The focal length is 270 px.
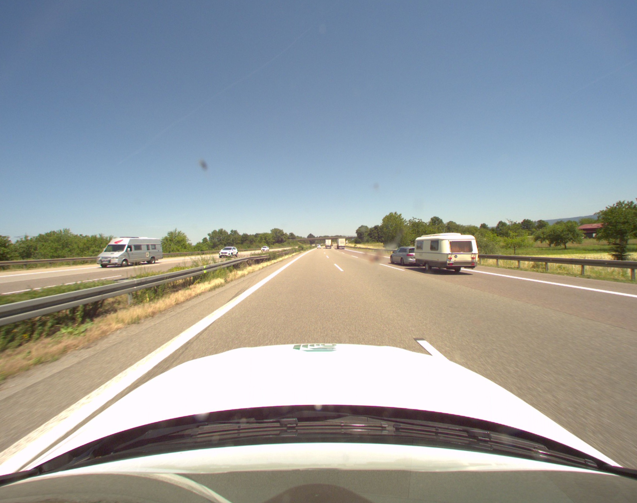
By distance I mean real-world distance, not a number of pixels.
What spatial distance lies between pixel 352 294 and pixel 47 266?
90.6 feet

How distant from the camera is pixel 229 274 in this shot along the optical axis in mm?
12812

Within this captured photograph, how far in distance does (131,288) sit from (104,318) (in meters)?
1.37

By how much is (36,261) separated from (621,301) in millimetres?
34340

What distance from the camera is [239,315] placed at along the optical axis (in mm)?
5821

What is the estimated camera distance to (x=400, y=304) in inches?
272

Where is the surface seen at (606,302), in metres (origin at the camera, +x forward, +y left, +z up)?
(7.09, -7.37, -1.30)

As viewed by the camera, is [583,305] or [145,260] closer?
[583,305]

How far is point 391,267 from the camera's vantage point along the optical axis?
18.3 m

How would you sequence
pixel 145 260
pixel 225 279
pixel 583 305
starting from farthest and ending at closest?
1. pixel 145 260
2. pixel 225 279
3. pixel 583 305

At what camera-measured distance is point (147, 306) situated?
262 inches

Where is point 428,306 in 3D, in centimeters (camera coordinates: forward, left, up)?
(662, -266, -133)

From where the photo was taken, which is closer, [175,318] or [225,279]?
[175,318]

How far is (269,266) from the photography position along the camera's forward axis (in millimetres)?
20920

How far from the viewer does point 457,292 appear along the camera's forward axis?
871 centimetres

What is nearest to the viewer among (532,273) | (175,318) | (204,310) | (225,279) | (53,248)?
(175,318)

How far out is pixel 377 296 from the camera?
8.16 meters

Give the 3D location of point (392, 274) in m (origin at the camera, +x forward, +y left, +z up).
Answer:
(14.38, -3.93, -1.18)

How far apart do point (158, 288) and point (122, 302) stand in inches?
45.5

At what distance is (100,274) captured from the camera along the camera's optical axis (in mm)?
16727

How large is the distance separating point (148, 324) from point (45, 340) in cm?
150

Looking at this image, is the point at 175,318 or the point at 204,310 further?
the point at 204,310

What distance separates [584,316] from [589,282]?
22.9 feet
